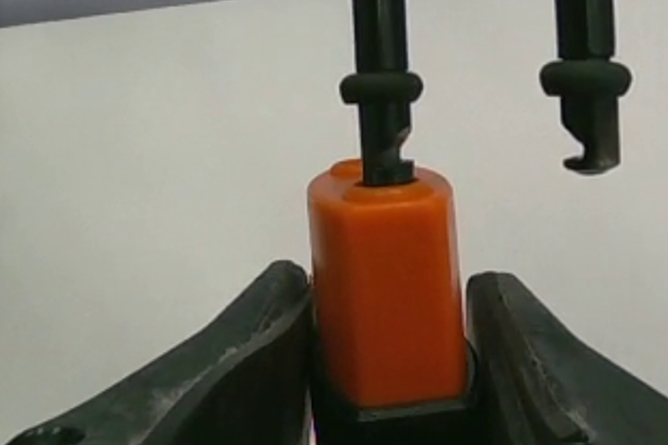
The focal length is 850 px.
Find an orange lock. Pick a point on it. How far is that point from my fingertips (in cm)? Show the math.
Where the fingertips would meet: at (394, 284), depth ≈ 14.9 cm
Orange lock: at (383, 243), depth ≈ 10.5 cm
Ahead = object depth - fingertip depth = 10.5 - 14.9 = -4.4 cm
Right of the fingertips ≈ -0.1 cm
Down from the fingertips ≈ -1.1 cm
Total distance = sqrt(ahead^2 + right^2 + down^2) = sqrt((-4.4)^2 + (-0.1)^2 + (-1.1)^2) = 4.5 cm
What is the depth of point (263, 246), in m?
0.552
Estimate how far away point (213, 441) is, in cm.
7.7
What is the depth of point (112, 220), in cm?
56.2
